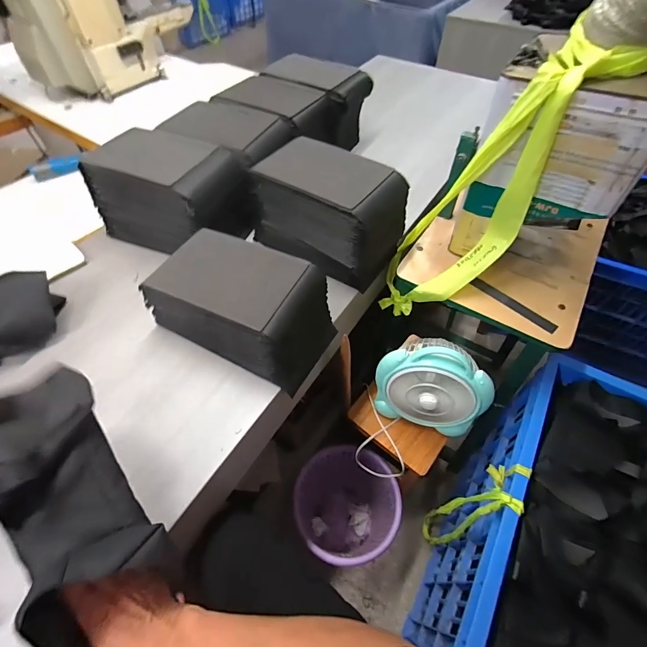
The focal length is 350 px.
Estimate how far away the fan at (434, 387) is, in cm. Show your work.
Edge pixels: (376, 387), (494, 387)
Real size ≈ 26.7 cm
Apparent size = 494 - 376 = 118 px
Distance = focal length × real size / apparent size = 350 × 26.7 / 118 = 79.2 cm
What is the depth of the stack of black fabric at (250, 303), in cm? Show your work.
Edge pixels: (167, 258), (329, 345)
Real size ≈ 31.9 cm
Apparent size = √((329 - 167)² + (345 - 258)²) = 184 px
Distance = focal length × real size / apparent size = 350 × 31.9 / 184 = 60.7 cm
